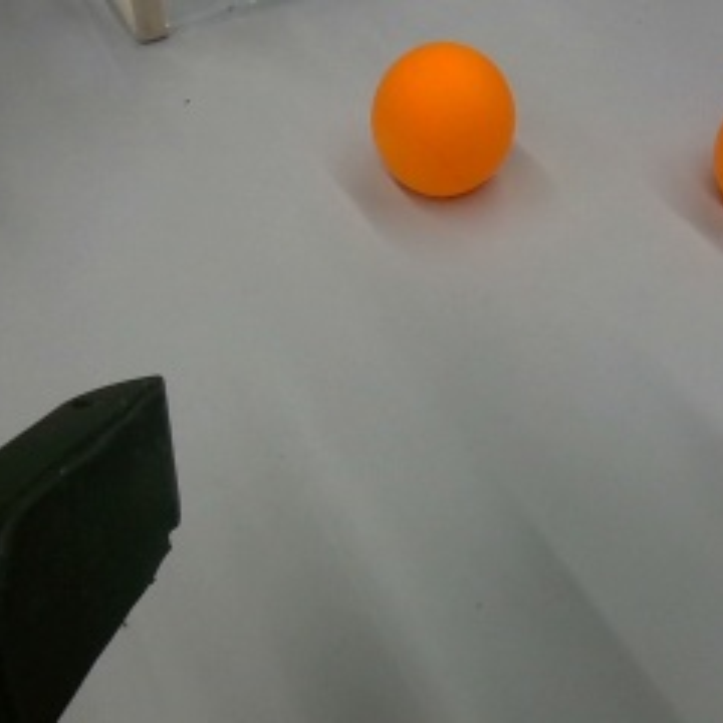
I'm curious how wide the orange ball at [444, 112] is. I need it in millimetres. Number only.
38
